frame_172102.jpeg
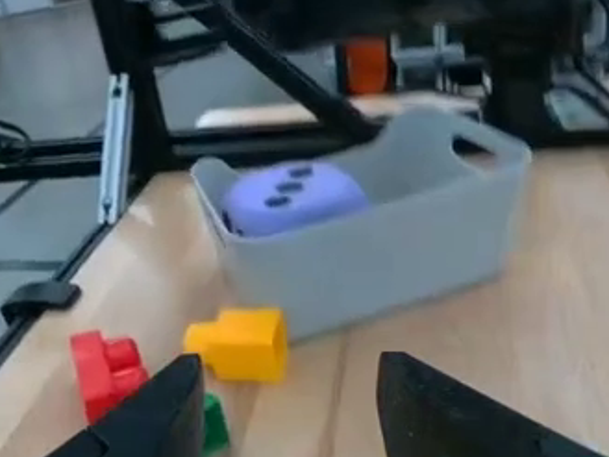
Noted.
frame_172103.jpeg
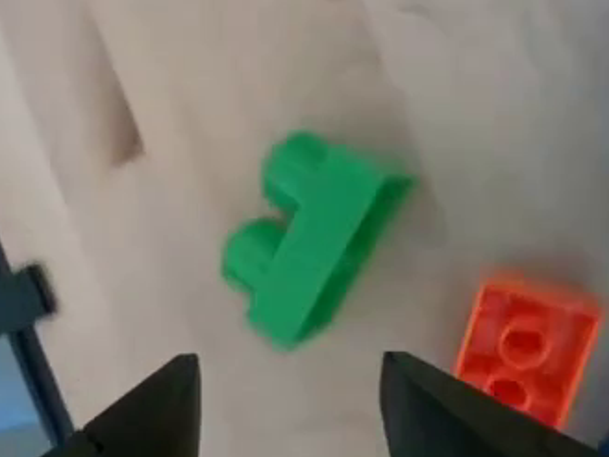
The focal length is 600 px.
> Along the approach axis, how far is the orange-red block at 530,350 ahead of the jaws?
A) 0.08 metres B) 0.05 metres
B
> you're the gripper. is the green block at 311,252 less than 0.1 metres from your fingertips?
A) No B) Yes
B
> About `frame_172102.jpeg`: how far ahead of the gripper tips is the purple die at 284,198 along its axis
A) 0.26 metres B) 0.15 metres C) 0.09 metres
A
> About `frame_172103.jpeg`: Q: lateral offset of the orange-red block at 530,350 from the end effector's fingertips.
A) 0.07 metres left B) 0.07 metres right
B
